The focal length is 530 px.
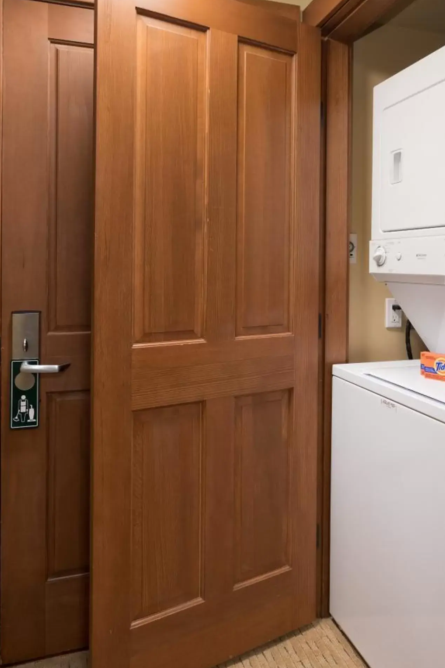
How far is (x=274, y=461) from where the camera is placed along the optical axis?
1813 mm

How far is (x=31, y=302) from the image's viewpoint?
1734mm

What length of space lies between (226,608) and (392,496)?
0.64 meters

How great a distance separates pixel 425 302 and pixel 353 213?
54cm

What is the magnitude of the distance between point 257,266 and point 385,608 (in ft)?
3.51

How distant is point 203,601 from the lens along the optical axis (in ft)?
5.61

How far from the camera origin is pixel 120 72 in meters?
1.38

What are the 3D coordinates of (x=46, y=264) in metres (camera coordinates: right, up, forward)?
(-0.57, 0.23, 1.73)

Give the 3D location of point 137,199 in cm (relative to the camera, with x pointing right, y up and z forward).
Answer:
(-24, 38, 147)

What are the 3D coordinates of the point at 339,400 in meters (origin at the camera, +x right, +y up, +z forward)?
(0.40, -0.22, 1.84)

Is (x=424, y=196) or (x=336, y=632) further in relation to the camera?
(x=336, y=632)

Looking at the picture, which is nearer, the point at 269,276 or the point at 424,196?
the point at 424,196

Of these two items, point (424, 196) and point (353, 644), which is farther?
point (353, 644)

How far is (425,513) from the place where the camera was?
1401 millimetres

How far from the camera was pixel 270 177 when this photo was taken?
168cm

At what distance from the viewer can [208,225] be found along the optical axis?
158 cm

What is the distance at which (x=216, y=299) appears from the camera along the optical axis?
1.62 m

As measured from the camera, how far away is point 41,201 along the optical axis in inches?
67.1

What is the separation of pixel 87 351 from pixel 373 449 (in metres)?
0.97

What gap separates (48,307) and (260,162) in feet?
2.73

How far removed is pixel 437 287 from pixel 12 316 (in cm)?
133
